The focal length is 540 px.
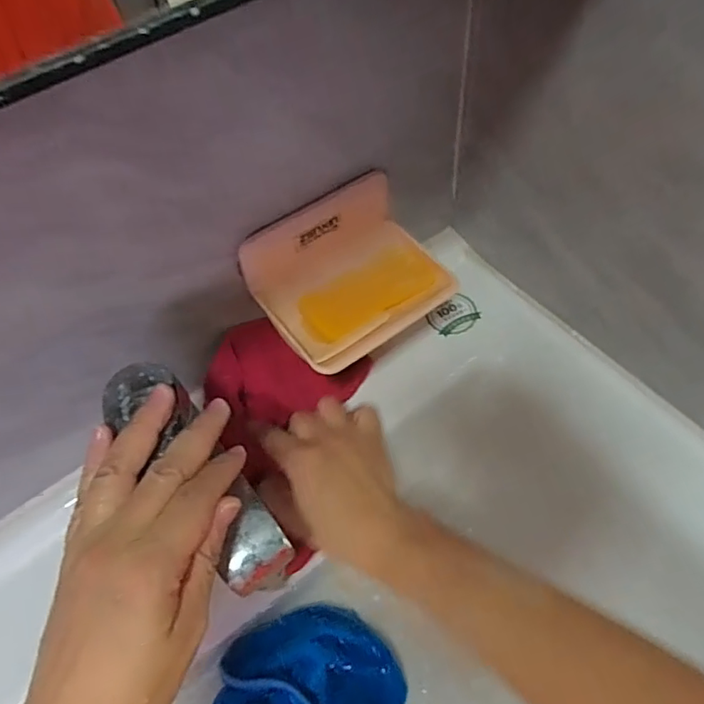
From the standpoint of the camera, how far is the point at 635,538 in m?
0.408

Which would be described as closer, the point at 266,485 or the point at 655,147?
the point at 655,147

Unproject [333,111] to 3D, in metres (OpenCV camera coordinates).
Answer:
(-0.012, -0.158, 0.355)

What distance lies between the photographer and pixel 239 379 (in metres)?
0.398

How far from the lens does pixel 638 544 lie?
0.407 meters

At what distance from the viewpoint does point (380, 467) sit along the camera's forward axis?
0.376 m

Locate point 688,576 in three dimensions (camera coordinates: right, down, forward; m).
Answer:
(0.240, 0.160, 0.385)

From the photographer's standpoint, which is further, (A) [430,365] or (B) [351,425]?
(A) [430,365]

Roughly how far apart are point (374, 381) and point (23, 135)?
323 mm

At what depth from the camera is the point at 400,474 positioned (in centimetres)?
49.6

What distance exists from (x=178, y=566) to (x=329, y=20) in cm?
30.6

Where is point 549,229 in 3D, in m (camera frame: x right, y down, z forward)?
(0.148, -0.092, 0.405)

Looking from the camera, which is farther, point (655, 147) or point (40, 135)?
point (655, 147)

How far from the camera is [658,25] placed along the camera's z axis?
267 mm

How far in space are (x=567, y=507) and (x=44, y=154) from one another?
1.419 ft

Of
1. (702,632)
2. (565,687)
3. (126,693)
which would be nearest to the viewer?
(126,693)

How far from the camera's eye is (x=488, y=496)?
1.553 ft

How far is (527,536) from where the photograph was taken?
0.457 meters

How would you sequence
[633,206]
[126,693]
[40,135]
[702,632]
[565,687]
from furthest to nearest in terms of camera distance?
[702,632] > [633,206] > [565,687] > [40,135] > [126,693]

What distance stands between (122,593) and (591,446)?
35.3 cm

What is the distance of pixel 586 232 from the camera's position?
37.9cm

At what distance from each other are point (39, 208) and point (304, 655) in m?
0.366

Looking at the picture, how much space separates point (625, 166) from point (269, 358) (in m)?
0.273
